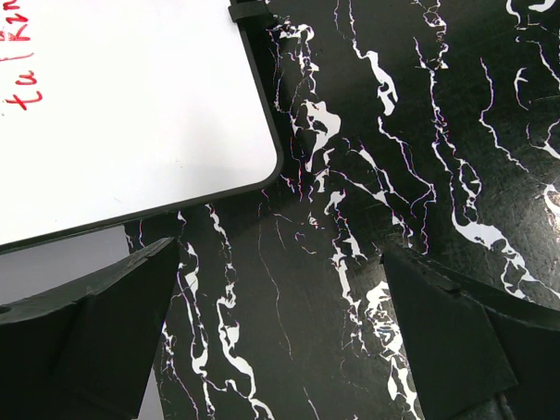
The distance from the fingertips to the whiteboard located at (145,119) is 166 mm.
